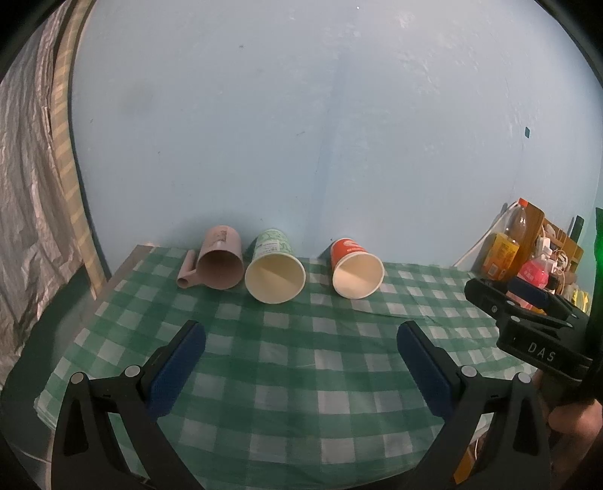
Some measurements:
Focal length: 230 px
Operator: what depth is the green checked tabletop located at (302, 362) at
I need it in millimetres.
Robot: 262 mm.
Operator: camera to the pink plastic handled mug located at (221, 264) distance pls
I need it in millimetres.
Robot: 370 mm.
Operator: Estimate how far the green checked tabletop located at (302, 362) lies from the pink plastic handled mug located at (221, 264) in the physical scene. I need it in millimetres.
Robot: 207 mm.
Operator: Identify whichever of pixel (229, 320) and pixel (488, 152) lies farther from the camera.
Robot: Pixel (488, 152).
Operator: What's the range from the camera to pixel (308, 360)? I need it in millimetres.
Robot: 266 mm.
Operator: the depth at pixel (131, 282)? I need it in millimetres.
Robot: 309 mm.
